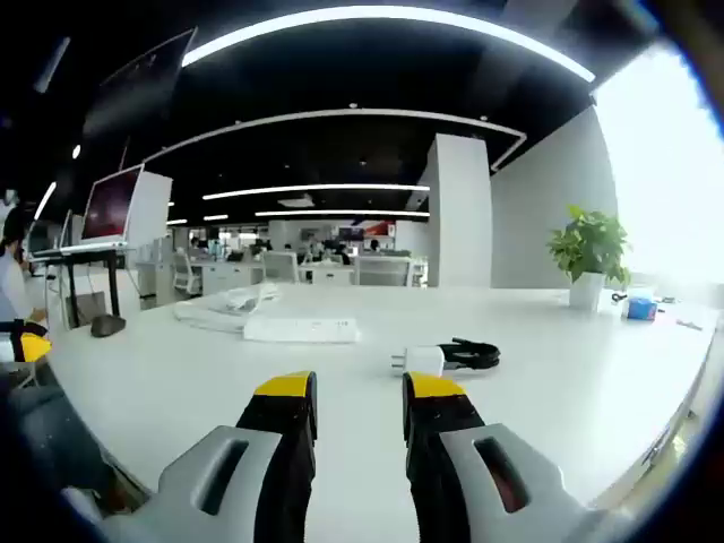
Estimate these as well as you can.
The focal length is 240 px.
1. Find which of the point at (337,442) and the point at (161,343) lies farther from the camera.
The point at (161,343)
2. What's the extra depth of the point at (267,239) beyond the point at (289,259)? Use m.
2.22 meters
3. What depth would a depth sensor at the camera report for the point at (184,344)? Use m.
0.31 meters
4. Which has the larger depth value, the point at (367,215) or the point at (348,136)?
The point at (367,215)
5. How far are the point at (348,136) and the point at (367,215) from each other? Use m.
1.76 meters
